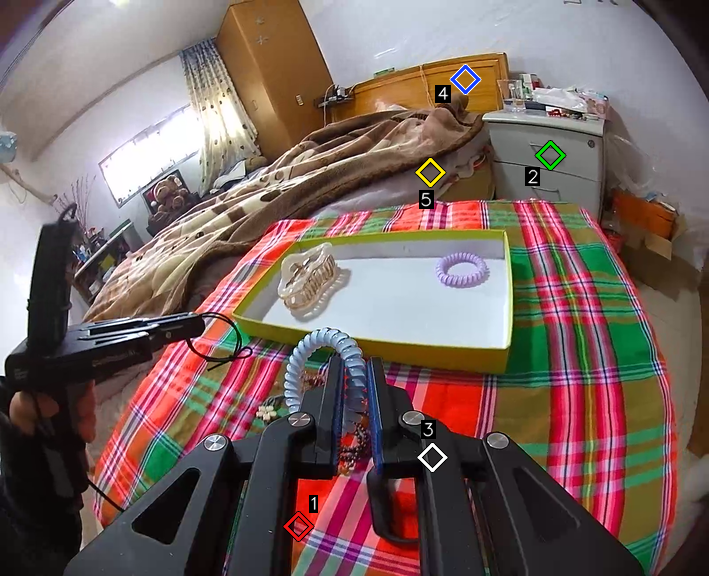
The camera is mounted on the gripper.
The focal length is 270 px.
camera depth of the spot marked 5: 66.7 cm.
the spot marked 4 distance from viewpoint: 88.2 cm.
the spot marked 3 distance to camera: 5.7 cm.
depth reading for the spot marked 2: 56.4 cm.
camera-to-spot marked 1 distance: 13.2 cm.
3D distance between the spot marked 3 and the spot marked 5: 74.5 cm.
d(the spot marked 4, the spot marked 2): 67.3 cm.
